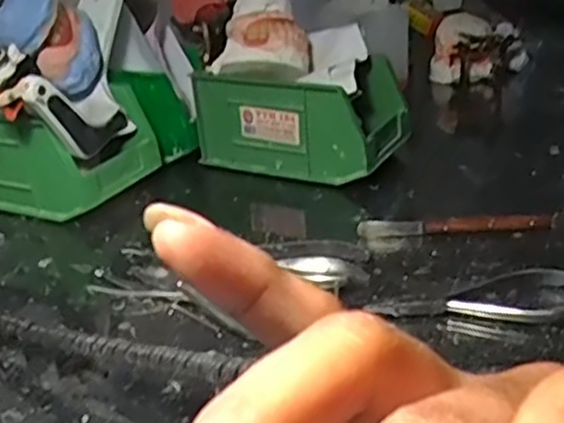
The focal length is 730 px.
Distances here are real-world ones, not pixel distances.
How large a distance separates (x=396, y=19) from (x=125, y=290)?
1.564 ft

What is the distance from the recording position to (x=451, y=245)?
49.9 centimetres

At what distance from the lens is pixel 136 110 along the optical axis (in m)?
0.618

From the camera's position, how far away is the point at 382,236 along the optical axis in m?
0.522

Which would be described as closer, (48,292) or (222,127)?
(48,292)

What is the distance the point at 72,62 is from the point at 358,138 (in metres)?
0.233

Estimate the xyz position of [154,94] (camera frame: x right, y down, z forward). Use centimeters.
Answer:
(-11.4, -10.4, 64.9)

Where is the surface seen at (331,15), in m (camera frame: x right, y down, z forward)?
(0.057, -0.225, 0.832)

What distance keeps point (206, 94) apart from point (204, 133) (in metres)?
0.037

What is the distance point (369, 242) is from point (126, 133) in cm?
23.4

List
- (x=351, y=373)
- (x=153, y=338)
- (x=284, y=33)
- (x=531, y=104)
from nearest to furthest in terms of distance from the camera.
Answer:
(x=351, y=373)
(x=153, y=338)
(x=284, y=33)
(x=531, y=104)

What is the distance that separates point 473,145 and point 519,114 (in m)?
0.062

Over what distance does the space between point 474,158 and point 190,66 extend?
1.149 feet

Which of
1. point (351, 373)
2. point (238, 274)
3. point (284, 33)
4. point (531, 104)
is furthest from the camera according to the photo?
point (531, 104)

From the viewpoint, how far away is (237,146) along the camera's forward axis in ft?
2.128

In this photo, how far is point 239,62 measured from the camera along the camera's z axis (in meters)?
0.611

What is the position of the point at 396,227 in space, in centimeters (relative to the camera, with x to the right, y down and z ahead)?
(8.3, 1.2, 52.2)

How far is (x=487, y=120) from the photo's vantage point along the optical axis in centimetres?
84.4

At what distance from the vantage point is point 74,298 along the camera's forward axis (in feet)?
1.567

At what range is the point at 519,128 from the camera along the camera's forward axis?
80.6cm

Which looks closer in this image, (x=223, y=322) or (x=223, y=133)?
(x=223, y=322)

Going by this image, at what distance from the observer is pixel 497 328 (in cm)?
42.0

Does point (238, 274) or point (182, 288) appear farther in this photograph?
point (182, 288)
